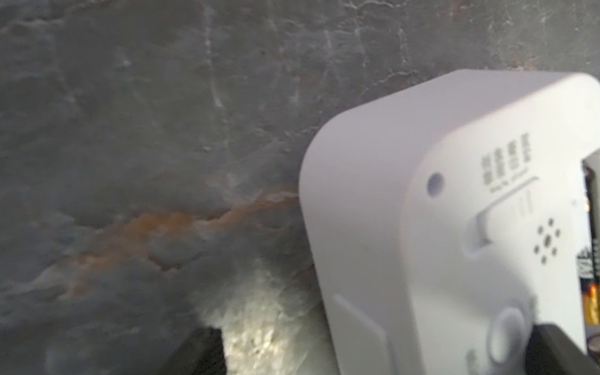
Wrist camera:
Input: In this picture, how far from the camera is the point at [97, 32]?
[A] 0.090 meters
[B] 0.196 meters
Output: A
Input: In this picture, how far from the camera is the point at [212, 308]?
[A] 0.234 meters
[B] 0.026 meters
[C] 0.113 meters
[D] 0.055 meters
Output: C
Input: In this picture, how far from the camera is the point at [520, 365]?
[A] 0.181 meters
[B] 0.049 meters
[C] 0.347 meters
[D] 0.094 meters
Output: D
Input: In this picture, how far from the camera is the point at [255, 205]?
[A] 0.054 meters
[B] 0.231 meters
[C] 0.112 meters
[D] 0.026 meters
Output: C
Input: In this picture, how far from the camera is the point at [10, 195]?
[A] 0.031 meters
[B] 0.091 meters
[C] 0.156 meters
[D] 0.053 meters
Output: B
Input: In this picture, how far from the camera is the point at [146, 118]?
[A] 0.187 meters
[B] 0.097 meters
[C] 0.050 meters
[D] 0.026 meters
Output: B
